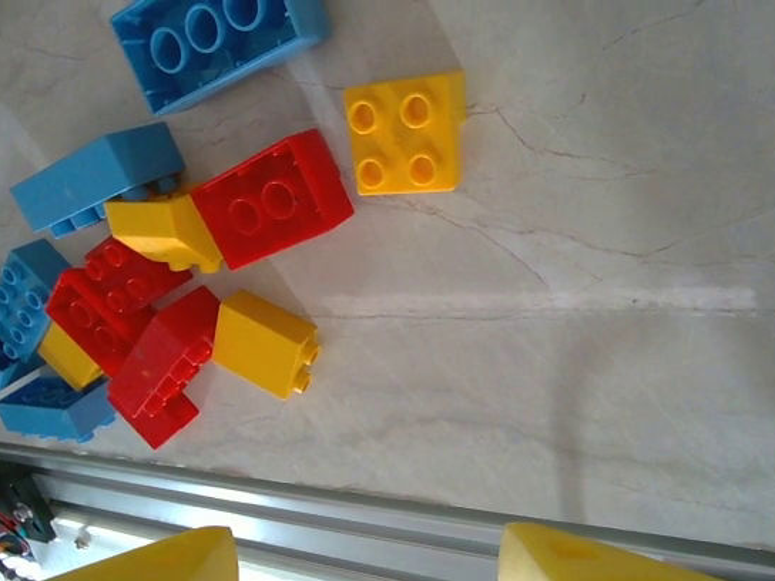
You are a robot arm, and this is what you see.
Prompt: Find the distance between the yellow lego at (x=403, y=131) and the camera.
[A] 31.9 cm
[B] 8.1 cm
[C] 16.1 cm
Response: C

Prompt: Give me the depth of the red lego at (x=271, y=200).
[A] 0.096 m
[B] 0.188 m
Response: B

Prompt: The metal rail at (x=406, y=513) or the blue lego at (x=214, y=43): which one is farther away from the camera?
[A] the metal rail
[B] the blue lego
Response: A

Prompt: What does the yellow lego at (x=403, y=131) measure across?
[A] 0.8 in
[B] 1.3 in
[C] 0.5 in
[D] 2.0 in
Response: B

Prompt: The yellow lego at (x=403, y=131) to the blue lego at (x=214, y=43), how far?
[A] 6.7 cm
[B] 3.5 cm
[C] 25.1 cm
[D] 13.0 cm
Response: A

